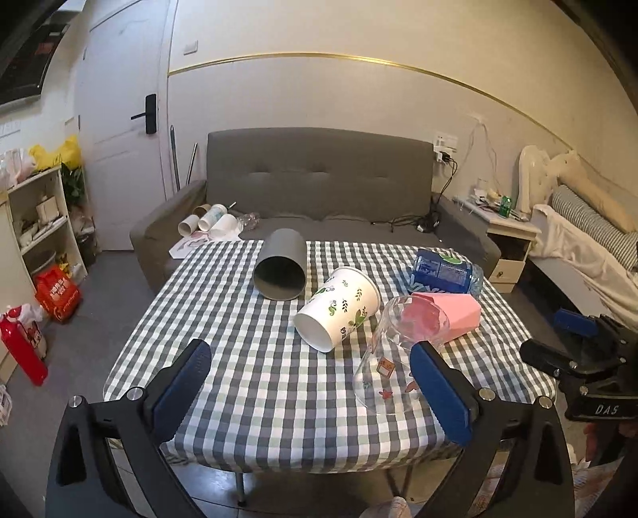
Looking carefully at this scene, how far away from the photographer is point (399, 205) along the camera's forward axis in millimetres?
1136

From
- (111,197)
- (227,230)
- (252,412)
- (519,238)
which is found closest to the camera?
(252,412)

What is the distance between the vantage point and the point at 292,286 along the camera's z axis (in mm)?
352

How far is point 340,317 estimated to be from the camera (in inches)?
9.43

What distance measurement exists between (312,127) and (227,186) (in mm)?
515

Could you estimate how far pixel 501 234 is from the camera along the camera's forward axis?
104.6 centimetres

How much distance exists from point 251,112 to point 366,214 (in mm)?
795

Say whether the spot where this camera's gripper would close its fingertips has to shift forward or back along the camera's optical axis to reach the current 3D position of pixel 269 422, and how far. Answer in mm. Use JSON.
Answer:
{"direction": "forward", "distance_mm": 55}

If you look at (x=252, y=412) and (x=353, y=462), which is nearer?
(x=353, y=462)

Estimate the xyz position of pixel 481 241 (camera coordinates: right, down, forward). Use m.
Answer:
(0.651, -0.117, 0.760)

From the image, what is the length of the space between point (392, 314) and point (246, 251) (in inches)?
13.13

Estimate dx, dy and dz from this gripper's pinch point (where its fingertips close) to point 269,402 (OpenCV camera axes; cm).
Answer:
(-3.7, 8.6, 7.3)

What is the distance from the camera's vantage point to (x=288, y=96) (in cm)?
99.1

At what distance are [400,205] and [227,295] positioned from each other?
3.446 ft

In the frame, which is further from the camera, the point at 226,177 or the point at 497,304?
the point at 226,177

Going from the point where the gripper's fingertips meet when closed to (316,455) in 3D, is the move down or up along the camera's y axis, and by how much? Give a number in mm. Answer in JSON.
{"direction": "down", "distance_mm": 115}

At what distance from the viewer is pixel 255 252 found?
0.445 metres

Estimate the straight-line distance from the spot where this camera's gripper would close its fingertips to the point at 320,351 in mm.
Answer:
141

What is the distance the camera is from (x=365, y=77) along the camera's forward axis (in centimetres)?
91.9

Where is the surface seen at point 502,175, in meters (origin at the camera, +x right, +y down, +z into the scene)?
(1.240, -0.622, 1.122)

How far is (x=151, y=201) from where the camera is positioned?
4.203 feet

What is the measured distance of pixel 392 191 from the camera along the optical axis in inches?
43.80

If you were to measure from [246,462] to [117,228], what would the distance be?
1.885 metres

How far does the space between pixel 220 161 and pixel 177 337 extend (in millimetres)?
1075

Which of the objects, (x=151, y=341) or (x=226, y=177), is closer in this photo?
(x=151, y=341)

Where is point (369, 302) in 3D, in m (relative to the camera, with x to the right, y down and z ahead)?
(0.066, 0.033, 0.263)

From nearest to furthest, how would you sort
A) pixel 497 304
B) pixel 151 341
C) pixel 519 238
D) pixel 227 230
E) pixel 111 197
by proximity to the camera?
pixel 151 341, pixel 497 304, pixel 227 230, pixel 519 238, pixel 111 197
